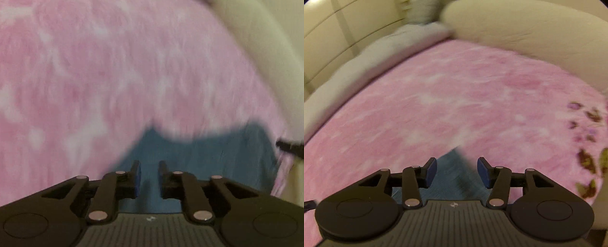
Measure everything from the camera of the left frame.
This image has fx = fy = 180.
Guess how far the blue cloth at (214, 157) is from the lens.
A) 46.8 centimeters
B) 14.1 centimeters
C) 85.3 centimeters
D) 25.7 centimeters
D
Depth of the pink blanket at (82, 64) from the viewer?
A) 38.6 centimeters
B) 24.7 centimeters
B
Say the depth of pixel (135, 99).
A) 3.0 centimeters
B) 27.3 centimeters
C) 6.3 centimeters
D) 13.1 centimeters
B
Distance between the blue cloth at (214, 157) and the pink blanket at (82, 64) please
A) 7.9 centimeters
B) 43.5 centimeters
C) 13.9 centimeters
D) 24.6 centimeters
D
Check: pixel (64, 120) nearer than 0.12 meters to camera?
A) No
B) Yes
A
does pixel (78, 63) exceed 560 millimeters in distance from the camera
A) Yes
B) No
B
